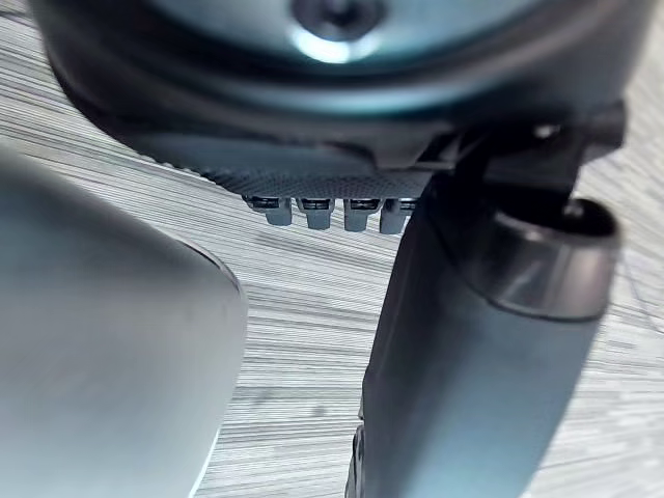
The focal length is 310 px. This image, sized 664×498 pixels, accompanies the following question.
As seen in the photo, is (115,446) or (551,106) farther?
(115,446)

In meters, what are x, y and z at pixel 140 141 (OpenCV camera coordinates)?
(-0.043, -0.026, 0.065)

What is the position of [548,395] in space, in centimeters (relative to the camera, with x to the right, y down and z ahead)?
(3.2, 2.1, 4.8)

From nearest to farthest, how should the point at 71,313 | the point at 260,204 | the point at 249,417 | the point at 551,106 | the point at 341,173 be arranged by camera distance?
the point at 551,106 < the point at 341,173 < the point at 71,313 < the point at 260,204 < the point at 249,417

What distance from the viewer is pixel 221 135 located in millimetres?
62

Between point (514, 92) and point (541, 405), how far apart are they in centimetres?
5.0

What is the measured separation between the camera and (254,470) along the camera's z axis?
62.0cm

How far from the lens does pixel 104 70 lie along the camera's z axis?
0.174 ft

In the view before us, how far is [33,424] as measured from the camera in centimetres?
7.7

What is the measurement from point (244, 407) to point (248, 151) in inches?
25.49

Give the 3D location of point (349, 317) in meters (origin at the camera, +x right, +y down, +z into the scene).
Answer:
(0.010, 0.122, 0.707)

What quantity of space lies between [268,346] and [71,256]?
560 mm

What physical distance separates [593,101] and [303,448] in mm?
760

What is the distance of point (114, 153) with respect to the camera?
0.510m

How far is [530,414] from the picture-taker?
5.0 centimetres

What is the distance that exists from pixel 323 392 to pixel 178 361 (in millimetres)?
621

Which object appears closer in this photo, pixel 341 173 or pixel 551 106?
pixel 551 106

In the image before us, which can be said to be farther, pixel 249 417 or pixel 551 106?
pixel 249 417

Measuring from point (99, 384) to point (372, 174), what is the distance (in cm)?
9.9

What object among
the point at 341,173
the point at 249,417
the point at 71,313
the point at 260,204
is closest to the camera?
the point at 341,173

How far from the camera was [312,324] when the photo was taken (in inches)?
26.30

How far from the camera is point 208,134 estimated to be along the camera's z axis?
6.2 centimetres

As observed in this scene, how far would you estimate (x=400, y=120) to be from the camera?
56mm
